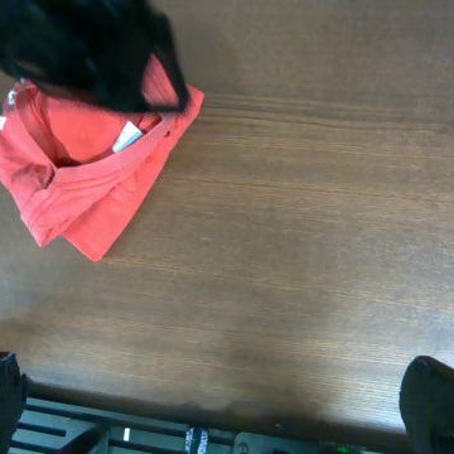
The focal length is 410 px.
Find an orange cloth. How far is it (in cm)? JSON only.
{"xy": [78, 184], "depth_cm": 42.3}
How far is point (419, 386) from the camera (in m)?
0.09
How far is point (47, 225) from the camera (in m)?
0.44
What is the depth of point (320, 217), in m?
0.43
